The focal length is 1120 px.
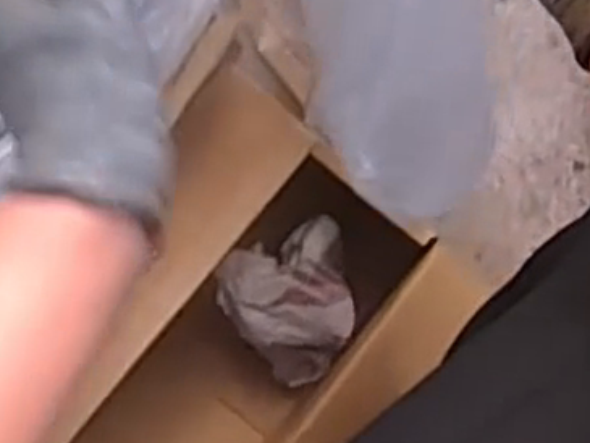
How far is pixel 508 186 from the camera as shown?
2.818 ft

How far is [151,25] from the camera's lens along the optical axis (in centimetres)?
69.3

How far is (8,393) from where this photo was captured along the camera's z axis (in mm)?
434

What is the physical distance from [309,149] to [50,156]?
0.293 metres

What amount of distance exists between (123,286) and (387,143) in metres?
0.191

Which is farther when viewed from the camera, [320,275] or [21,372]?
[320,275]

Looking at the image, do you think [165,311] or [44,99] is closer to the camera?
[44,99]

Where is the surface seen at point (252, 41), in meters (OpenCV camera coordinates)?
(-0.033, -0.140, 0.863)

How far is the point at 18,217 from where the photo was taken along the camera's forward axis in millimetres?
437

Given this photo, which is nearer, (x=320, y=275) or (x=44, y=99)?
(x=44, y=99)

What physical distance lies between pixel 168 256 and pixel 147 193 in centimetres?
25.5

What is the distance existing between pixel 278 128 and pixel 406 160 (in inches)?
5.39

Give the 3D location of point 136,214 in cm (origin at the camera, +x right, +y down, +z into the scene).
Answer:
(-6.4, -0.3, 46.1)

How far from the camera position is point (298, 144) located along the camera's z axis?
72.0 centimetres

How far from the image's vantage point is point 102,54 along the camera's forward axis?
17.51 inches

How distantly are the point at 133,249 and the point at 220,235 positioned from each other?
9.79 inches

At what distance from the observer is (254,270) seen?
771 mm

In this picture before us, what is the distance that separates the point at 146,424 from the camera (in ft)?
2.820

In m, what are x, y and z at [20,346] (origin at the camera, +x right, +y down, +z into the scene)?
(-0.104, 0.047, 0.436)

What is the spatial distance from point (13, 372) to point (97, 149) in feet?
0.297

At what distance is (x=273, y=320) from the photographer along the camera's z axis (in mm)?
769
